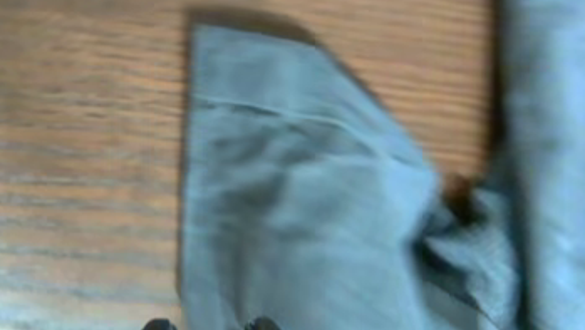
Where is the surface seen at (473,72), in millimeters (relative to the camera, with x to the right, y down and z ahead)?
(97, -50, 311)

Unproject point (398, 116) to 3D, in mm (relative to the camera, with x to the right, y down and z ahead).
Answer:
(53, -25, 290)

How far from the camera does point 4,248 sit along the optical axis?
0.206 metres

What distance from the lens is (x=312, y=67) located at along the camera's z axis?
0.262m

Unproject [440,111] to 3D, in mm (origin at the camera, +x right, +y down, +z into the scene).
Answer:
(76, -29, 302)

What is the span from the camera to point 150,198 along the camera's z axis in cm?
23.3

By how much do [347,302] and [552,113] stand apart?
0.163 m

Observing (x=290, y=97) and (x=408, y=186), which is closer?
(x=290, y=97)

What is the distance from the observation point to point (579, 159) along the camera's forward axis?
13.40 inches

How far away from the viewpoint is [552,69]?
12.82 inches

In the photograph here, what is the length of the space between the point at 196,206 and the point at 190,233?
1.2cm

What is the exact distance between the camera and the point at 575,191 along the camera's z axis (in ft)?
1.116

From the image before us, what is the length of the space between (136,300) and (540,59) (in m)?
0.252

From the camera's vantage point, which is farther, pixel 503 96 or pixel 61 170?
pixel 503 96

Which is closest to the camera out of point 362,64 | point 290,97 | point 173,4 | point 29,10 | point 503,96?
point 29,10

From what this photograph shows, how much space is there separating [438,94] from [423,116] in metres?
0.015

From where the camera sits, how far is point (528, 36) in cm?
31.8

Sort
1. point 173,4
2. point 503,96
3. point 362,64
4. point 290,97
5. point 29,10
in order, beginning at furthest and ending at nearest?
1. point 503,96
2. point 362,64
3. point 290,97
4. point 173,4
5. point 29,10

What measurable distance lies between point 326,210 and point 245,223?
0.040 m

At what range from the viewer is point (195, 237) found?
0.795 feet

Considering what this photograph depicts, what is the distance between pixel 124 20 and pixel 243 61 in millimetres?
56

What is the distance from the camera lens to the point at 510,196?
1.059 ft

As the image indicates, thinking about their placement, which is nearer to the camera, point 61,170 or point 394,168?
point 61,170
